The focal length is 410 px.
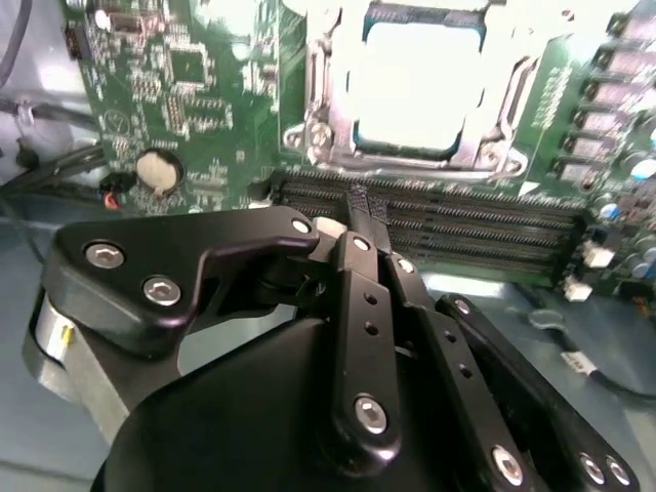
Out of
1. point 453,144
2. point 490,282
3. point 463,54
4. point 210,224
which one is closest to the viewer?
point 210,224

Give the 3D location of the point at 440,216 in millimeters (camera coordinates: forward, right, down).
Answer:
(188, 53, -13)

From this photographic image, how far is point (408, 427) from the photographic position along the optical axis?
72 mm

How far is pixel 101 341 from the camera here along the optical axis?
0.230ft

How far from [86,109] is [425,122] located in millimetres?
169

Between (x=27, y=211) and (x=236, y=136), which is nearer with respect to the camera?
(x=236, y=136)

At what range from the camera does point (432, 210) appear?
0.187 m

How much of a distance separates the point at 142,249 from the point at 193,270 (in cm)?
1.0

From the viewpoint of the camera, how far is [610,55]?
0.450 ft

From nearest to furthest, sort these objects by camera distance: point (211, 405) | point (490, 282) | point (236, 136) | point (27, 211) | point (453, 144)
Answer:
point (211, 405) < point (453, 144) < point (236, 136) < point (490, 282) < point (27, 211)

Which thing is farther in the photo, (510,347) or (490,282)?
(490,282)

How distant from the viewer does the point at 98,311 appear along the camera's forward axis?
67 mm

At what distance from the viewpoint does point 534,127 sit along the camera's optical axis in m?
0.159

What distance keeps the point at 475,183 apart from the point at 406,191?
0.096 feet

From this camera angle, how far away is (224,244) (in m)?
0.090

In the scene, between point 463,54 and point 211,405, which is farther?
point 463,54

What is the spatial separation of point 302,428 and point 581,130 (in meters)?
0.154

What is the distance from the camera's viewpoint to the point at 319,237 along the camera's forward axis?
0.399 ft

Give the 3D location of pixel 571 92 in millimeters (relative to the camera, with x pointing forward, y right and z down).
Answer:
(149, 91, -56)

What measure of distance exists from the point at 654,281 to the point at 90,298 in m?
0.231

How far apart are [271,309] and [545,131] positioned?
0.129m

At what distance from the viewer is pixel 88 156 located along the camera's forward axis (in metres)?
0.212

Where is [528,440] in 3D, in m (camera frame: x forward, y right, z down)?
(0.088, 0.044, 0.043)
